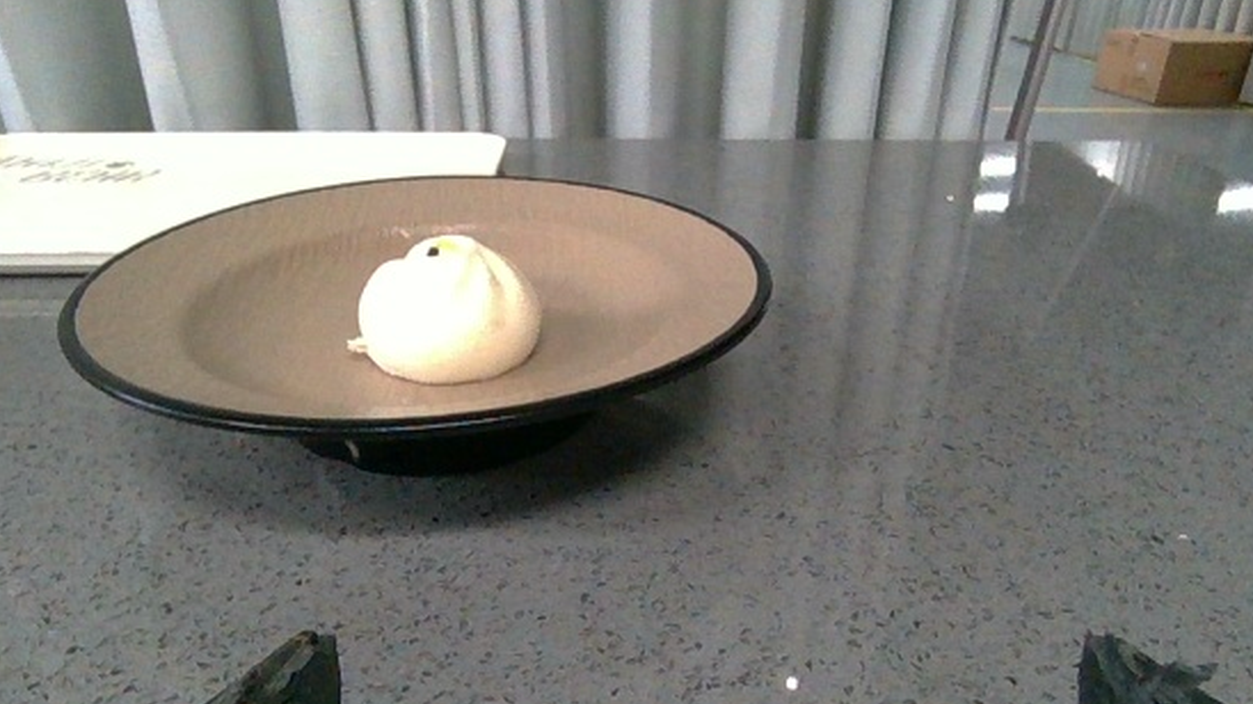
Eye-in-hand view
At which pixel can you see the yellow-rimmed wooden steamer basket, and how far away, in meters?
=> No yellow-rimmed wooden steamer basket in this image
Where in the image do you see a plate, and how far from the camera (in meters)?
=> (184, 309), 0.300 m
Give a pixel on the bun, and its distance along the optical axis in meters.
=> (449, 309), 0.269 m
